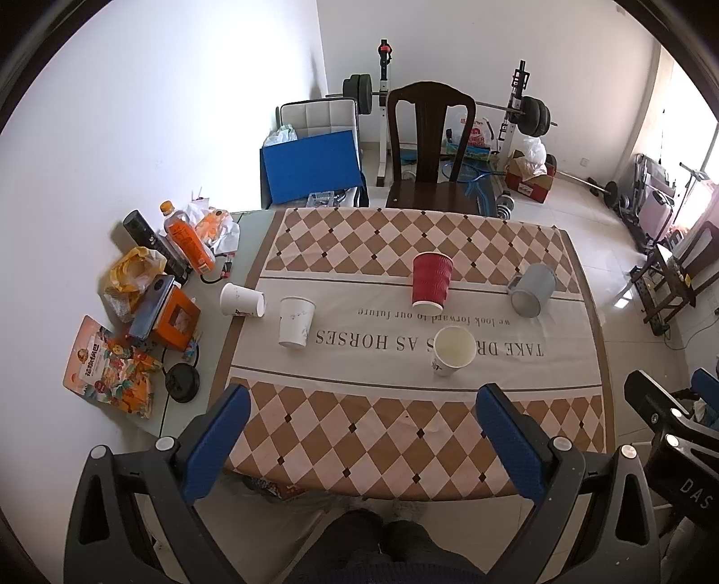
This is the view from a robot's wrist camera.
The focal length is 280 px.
Straight-line distance, the red ribbed cup seen at 430,281 to the orange box seen at 178,324? Reply in plain English. Straight-line distance, the red ribbed cup seen at 430,281 to the orange box seen at 178,324: 55.3 centimeters.
How long would a straight line from the dark wooden chair seen at 429,153 to the yellow bag seen at 130,270 be? Reply in plain English. Measured in 3D, the distance from the dark wooden chair seen at 429,153 to the yellow bag seen at 130,270 is 131.3 centimeters.
Camera distance of the grey cup seen at 533,290? Reply in plain English. The grey cup seen at 533,290 has a depth from the camera of 49.0 centimeters.
If you measured straight from the grey cup seen at 533,290 to the orange bottle seen at 187,241 with a ruler, what would you get? Reply in plain English. As the crow flies, the grey cup seen at 533,290 to the orange bottle seen at 187,241 is 78.5 centimeters.
I want to know how far the checkered tablecloth seen at 360,431 is from the camera. Reply in plain English. Along the camera's viewing axis, the checkered tablecloth seen at 360,431 is 45.4 centimeters out.
Distance, the checkered tablecloth seen at 360,431 to the point at 157,356? Reply in plain English. The distance from the checkered tablecloth seen at 360,431 to the point at 157,356 is 52.8 centimeters.
Tell me the distance from the camera to the yellow bag seen at 130,270. Reply in plain English. From the viewpoint of this photo, the yellow bag seen at 130,270 is 46.6 centimeters away.
the depth at the orange box seen at 178,324? Reply in plain English. The orange box seen at 178,324 has a depth from the camera of 52.1 centimeters.
